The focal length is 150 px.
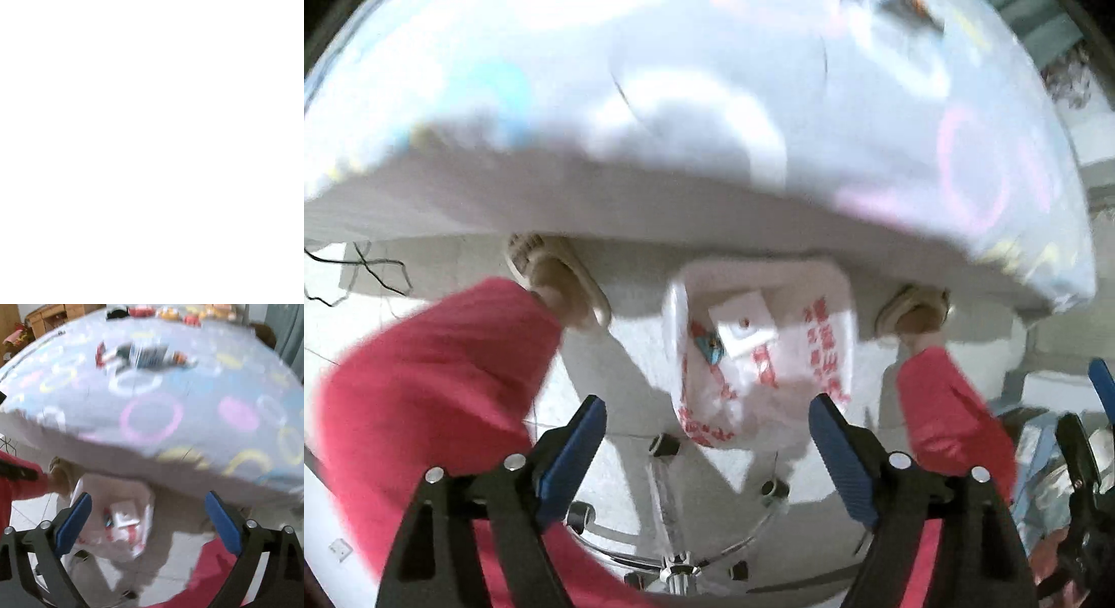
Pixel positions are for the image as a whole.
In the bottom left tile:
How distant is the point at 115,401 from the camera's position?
261mm

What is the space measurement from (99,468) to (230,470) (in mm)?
330

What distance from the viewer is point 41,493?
16.54 inches

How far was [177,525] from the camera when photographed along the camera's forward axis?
0.563m

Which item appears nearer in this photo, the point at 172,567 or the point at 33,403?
the point at 33,403

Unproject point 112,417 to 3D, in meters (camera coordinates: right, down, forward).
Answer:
(-0.068, -0.067, 0.248)

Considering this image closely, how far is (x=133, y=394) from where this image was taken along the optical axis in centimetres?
27.0

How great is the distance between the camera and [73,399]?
264 millimetres

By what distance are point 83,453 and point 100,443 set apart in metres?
0.107

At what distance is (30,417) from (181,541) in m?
0.647

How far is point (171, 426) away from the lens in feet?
0.790

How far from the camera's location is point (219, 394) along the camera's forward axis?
11.32 inches

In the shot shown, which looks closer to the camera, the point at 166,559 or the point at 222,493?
the point at 222,493

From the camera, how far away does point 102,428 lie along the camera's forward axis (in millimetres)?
245

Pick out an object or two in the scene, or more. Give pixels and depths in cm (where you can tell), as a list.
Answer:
- wooden cabinet [61,309]
- pale cloth [199,376]: 32.0 cm

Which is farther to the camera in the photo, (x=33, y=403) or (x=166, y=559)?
(x=166, y=559)

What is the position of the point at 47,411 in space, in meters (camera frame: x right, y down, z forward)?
(-0.221, -0.093, 0.253)

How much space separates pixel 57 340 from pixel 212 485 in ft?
3.244
